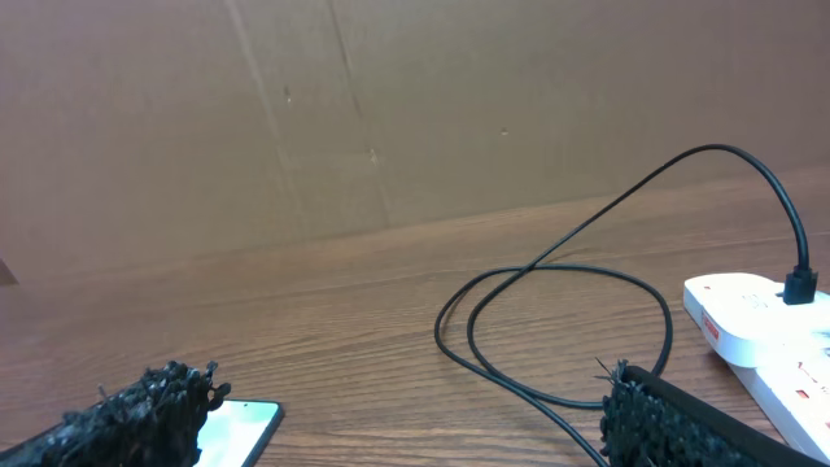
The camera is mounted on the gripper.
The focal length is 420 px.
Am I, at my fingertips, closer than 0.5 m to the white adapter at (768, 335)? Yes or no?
Yes.
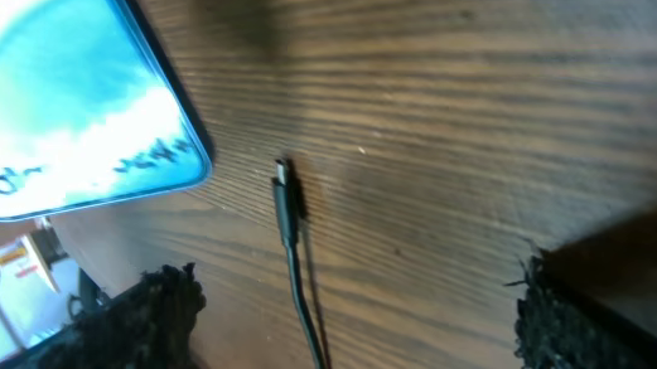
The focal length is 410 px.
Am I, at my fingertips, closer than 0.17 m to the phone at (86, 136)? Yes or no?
Yes.
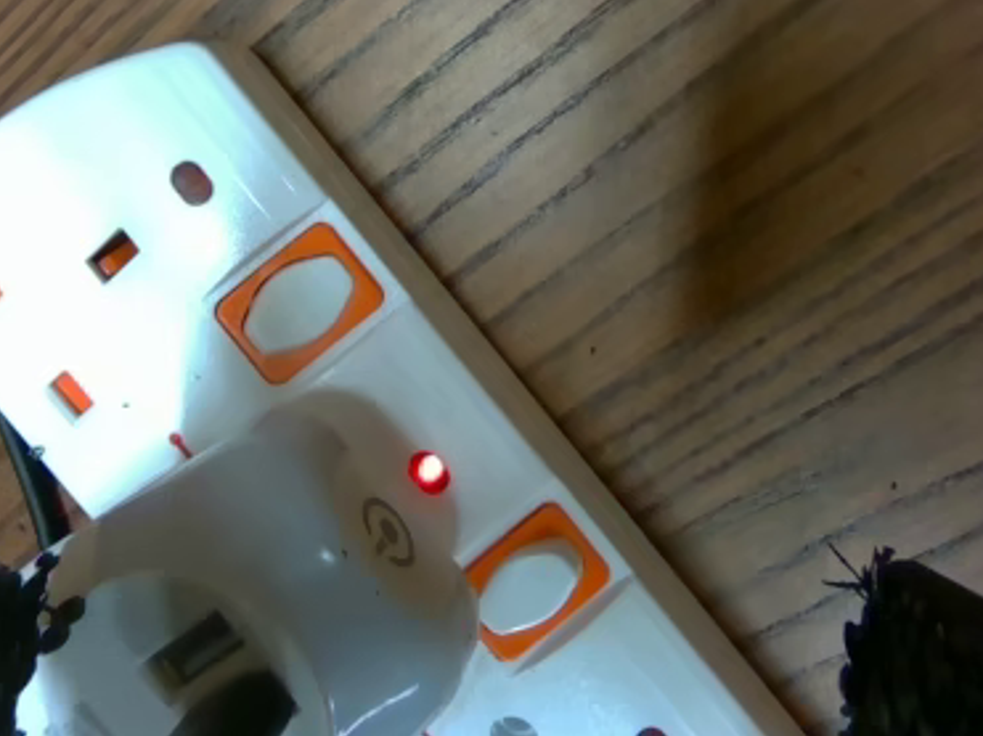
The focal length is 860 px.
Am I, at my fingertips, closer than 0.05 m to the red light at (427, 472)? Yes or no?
Yes.
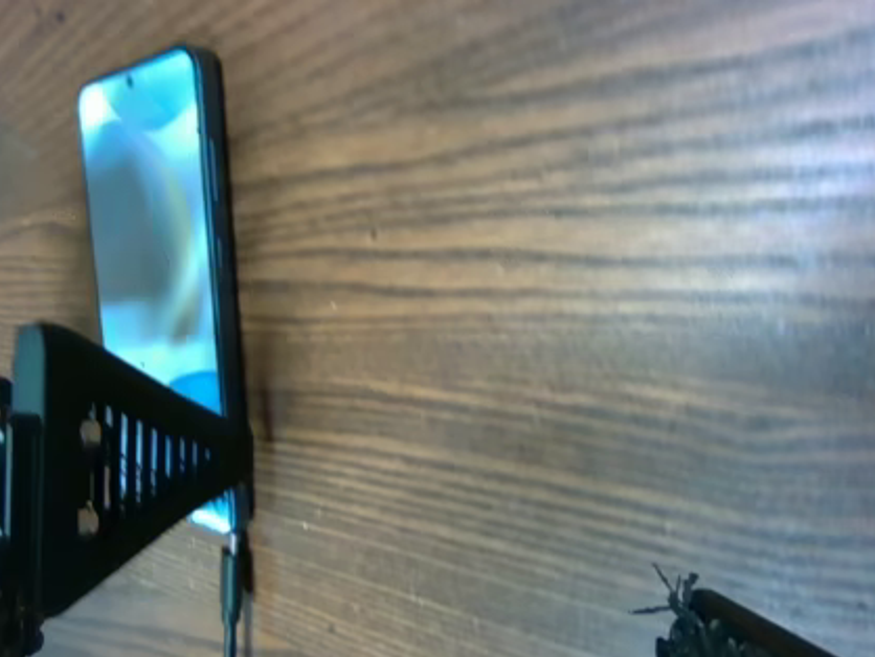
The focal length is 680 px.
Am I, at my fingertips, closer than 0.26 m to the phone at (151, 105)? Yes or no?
Yes.
